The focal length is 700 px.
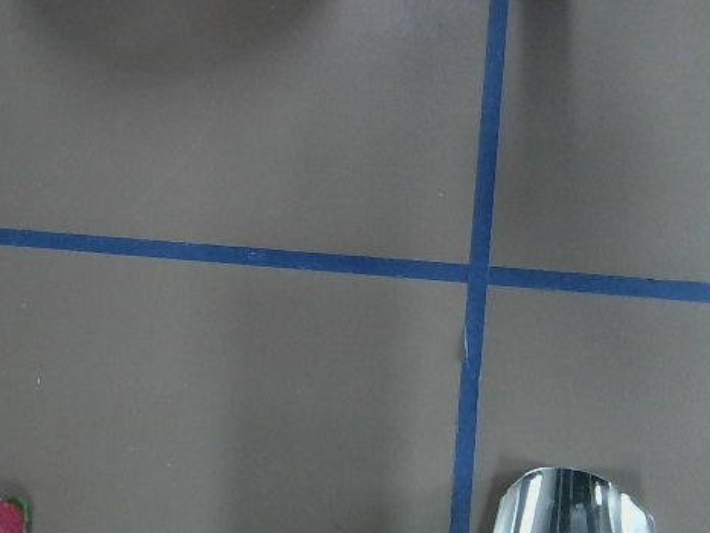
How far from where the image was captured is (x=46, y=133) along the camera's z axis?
1.341 feet

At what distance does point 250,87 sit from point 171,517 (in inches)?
9.53

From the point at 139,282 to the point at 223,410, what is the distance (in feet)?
0.284

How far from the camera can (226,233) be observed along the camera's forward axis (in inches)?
15.44

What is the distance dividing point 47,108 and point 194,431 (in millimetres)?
209

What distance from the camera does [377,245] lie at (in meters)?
0.382

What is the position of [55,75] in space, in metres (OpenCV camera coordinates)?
(-0.179, -0.114, 0.411)

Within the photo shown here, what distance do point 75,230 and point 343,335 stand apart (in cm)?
16.8

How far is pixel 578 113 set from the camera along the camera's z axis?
1.232 feet

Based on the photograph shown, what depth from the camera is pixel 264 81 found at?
1.299ft

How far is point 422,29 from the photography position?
38.8cm

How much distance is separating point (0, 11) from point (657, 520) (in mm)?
466

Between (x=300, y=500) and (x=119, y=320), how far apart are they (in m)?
0.141

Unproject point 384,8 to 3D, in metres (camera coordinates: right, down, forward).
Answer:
(0.017, -0.145, 0.391)

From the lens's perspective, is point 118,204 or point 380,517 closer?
point 380,517

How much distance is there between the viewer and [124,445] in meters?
0.390

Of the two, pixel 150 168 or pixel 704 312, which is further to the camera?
pixel 150 168

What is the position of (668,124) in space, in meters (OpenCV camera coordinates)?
(0.162, -0.074, 0.370)

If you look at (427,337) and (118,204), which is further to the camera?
(118,204)

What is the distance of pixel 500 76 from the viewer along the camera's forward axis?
381 millimetres

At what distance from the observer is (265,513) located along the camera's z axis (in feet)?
1.242
